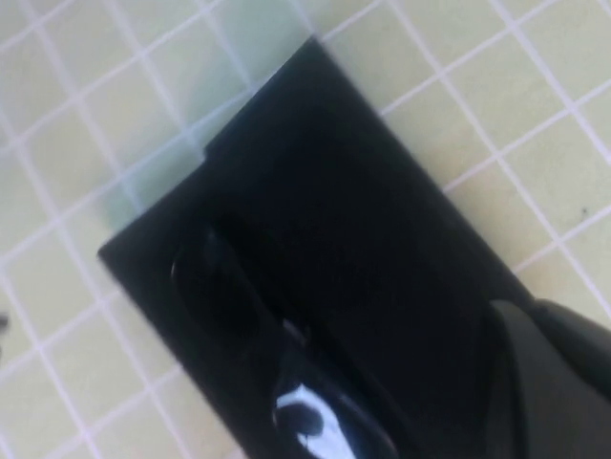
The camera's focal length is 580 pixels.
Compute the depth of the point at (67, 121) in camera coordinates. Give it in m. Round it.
Around 0.33 metres

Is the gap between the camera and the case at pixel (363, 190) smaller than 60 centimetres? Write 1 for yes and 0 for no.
1

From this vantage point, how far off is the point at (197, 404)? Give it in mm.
Around 302 millimetres

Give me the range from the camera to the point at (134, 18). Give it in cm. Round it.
Around 34 centimetres

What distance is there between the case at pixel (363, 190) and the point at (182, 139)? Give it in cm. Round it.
Around 11 centimetres

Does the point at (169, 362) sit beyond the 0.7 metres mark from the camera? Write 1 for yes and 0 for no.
0

